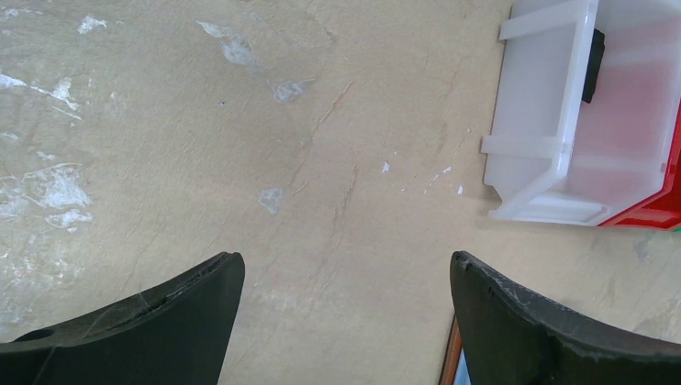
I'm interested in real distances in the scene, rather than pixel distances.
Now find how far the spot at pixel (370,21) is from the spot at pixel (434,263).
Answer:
Roughly 7.4 in in a straight line.
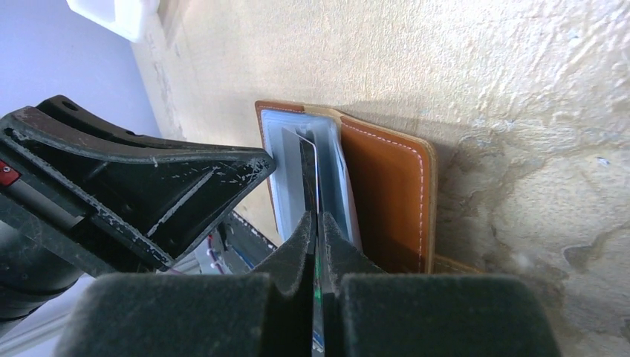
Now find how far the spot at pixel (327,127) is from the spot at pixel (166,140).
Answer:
Roughly 4.0 in in a straight line.
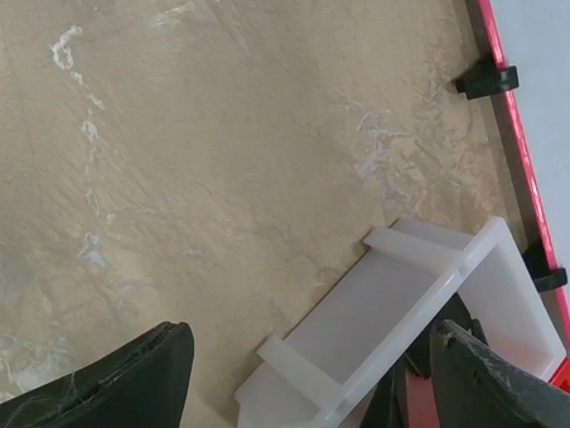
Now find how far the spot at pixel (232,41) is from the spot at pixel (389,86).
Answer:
Roughly 3.9 in in a straight line.
